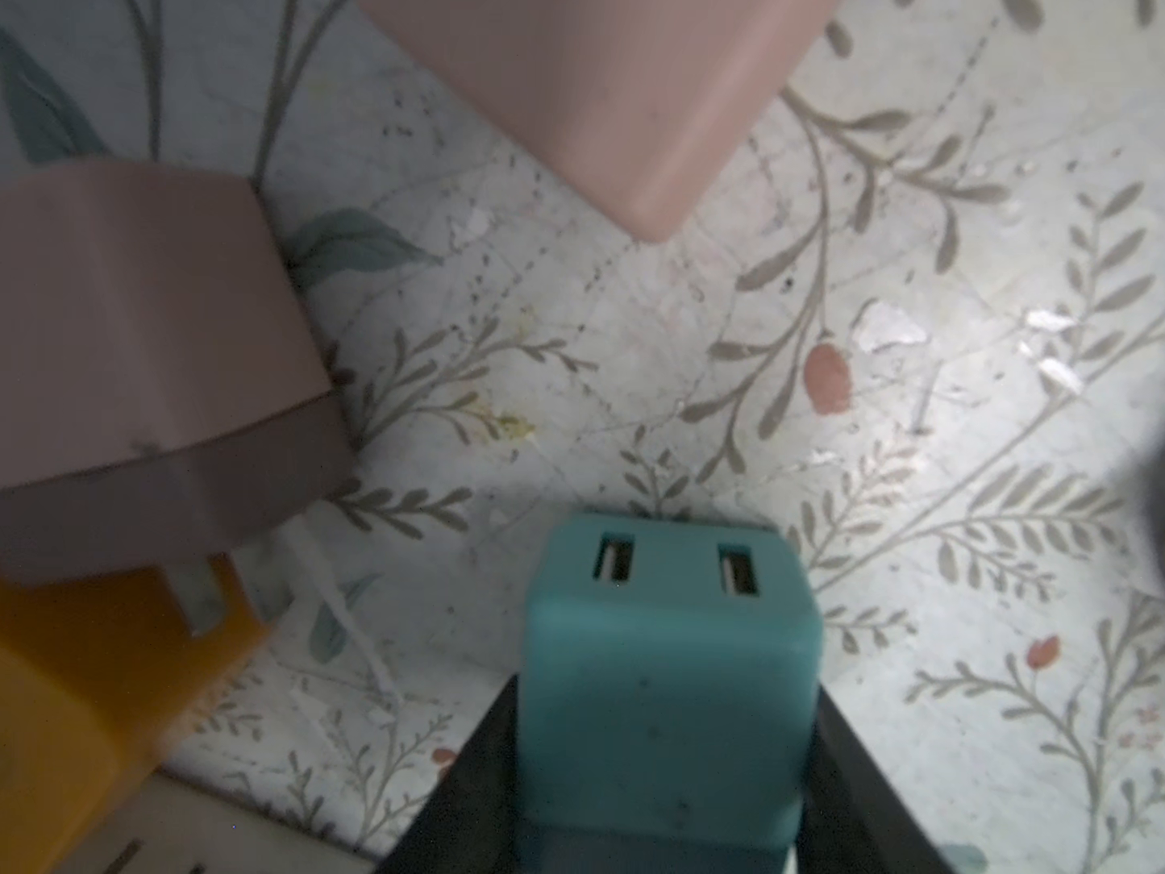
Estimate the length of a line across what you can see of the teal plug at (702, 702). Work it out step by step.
Physical size ~ 4.0 cm
Edges: (518, 690), (817, 711)
Size in pixels = sqrt((817 - 518)**2 + (711 - 690)**2) = 300 px
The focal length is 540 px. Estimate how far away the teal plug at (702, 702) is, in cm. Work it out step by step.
Distance from the camera = focal length * physical size / size in pixels = 540 * 4.0 / 300 = 7.2 cm
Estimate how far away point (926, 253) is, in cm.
7.8
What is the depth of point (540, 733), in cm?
7.4
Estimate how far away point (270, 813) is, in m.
0.12
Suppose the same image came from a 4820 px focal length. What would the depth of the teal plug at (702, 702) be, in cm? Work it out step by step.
Distance from the camera = focal length * physical size / size in pixels = 4820 * 4.0 / 300 = 64.3 cm
